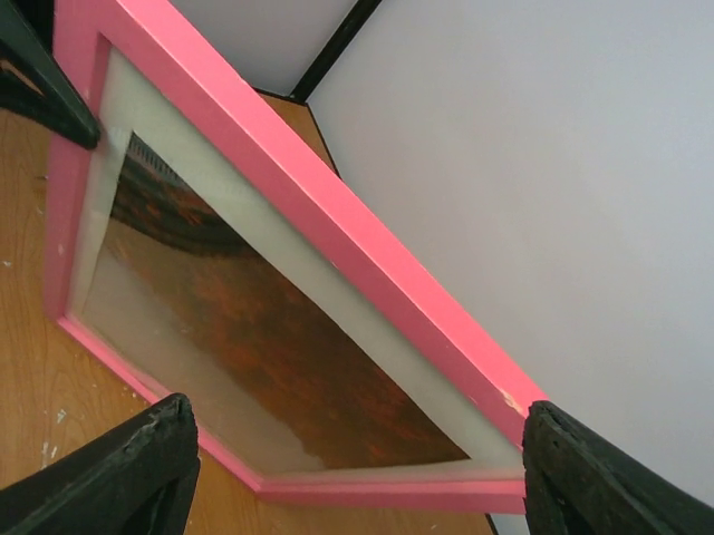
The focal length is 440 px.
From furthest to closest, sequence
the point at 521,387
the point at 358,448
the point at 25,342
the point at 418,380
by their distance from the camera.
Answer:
the point at 25,342, the point at 358,448, the point at 418,380, the point at 521,387

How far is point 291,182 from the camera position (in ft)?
0.558

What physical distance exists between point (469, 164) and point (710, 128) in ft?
1.127

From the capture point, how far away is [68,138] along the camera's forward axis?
210mm

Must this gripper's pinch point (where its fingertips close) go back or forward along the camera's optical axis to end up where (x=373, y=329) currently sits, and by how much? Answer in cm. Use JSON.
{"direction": "forward", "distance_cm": 11.8}

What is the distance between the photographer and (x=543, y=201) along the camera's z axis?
0.696m

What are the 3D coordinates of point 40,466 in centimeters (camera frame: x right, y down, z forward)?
(-29.9, 19.1, 40.9)

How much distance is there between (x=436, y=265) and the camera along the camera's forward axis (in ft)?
2.769

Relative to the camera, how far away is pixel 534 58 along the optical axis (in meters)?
0.697

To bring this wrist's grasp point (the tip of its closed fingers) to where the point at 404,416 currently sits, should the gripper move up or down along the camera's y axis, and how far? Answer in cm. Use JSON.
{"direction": "down", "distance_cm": 5.5}

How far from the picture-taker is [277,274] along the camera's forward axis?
22.6cm

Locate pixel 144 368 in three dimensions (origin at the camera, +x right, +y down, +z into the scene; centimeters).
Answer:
(-21.5, 10.5, 44.1)

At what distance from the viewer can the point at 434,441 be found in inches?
9.95

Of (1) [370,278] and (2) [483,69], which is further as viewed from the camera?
(2) [483,69]

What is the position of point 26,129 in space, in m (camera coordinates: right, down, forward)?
(-0.431, -0.177, 0.564)

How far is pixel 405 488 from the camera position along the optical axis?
305 mm

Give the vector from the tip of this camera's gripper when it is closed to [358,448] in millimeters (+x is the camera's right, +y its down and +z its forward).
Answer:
(0, 100, 220)

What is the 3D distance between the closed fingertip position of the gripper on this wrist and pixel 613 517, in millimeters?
49

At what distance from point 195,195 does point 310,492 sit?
321 mm

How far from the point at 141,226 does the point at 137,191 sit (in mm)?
31

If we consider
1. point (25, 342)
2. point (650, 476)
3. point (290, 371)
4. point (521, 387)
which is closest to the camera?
point (650, 476)

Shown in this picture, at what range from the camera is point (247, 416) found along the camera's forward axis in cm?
38.7

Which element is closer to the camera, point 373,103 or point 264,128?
point 264,128

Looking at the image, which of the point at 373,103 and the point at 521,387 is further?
the point at 373,103

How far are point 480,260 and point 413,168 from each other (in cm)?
23.5

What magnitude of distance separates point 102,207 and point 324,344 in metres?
0.163

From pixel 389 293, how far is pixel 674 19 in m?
0.649
